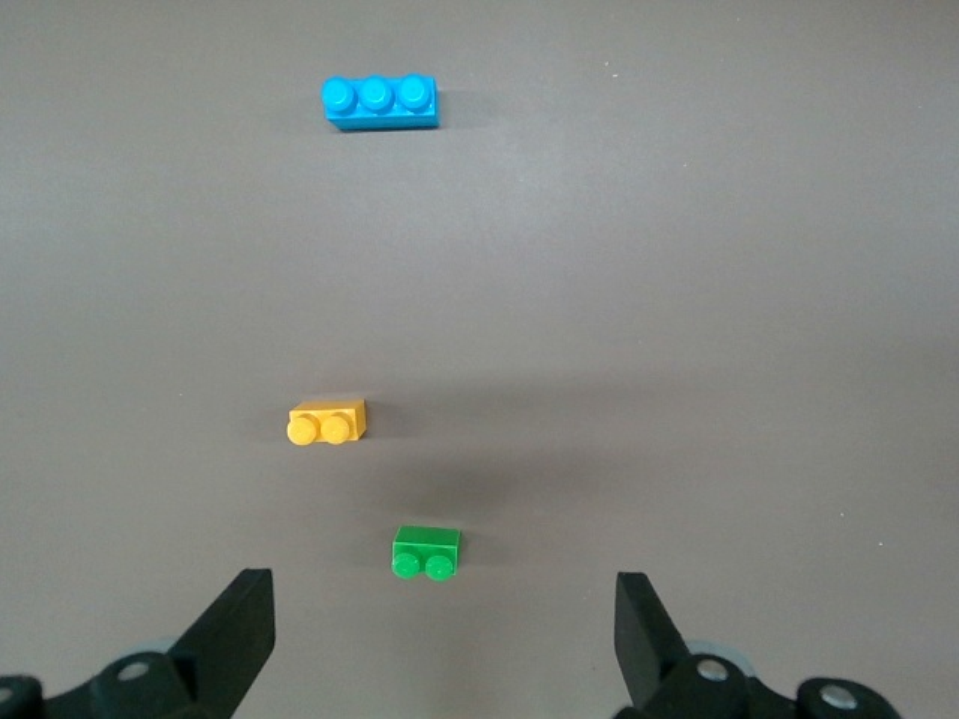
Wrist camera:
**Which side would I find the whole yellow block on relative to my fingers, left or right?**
left

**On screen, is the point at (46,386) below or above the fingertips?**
above

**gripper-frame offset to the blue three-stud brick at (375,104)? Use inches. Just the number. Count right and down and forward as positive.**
[-3.2, -10.0, 13.6]

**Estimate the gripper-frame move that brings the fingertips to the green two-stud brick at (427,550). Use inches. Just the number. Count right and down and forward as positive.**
[-1.8, 6.0, 15.2]

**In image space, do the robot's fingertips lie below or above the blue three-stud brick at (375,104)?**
below

